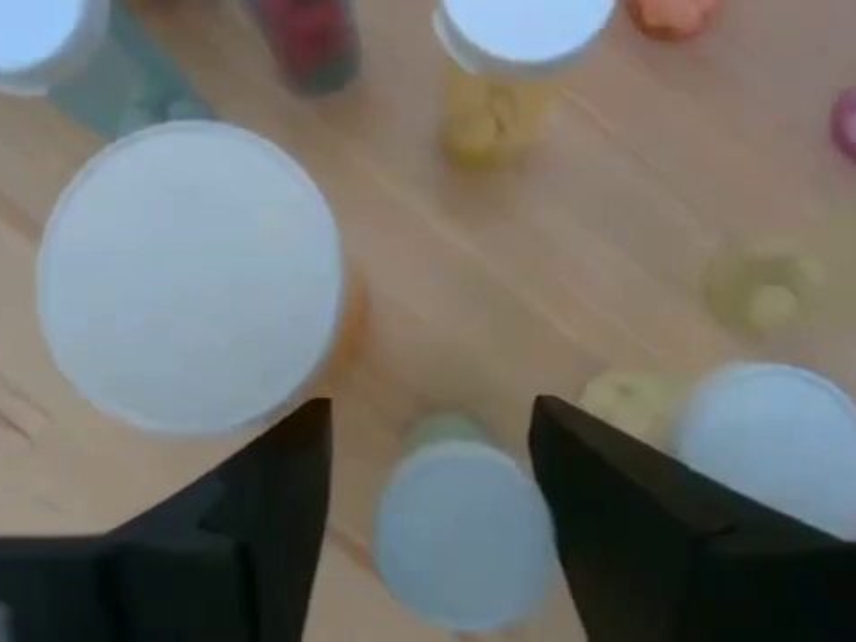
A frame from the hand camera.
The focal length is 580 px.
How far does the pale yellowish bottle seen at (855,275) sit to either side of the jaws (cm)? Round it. right: 10
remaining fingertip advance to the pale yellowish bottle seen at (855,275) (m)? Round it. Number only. 0.04
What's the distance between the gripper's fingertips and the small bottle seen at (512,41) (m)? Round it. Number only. 0.07
